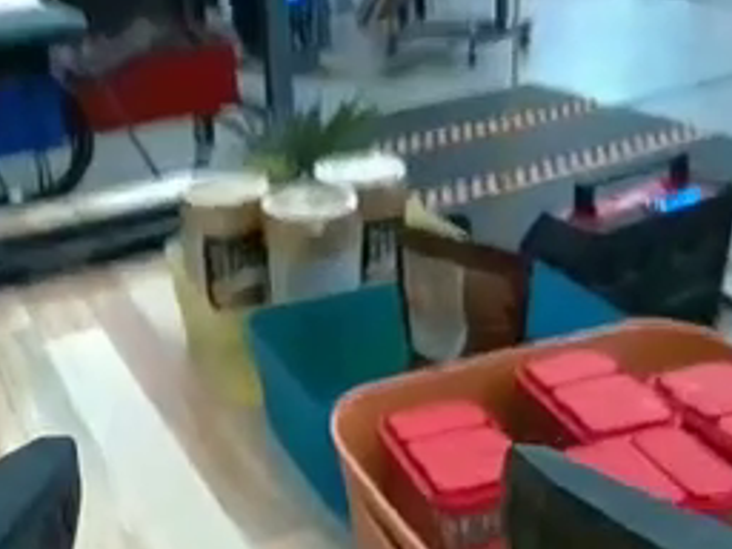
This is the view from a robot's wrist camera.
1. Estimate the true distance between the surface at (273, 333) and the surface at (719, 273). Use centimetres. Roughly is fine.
Around 212 centimetres, point to point.
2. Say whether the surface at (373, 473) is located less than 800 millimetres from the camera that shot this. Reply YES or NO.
YES.
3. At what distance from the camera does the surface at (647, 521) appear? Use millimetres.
Around 87 millimetres.
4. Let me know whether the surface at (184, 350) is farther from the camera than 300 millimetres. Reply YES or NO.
YES.
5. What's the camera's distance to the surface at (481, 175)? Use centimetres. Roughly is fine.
Maybe 313 centimetres.
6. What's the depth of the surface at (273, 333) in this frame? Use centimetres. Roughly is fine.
I'd say 52 centimetres.
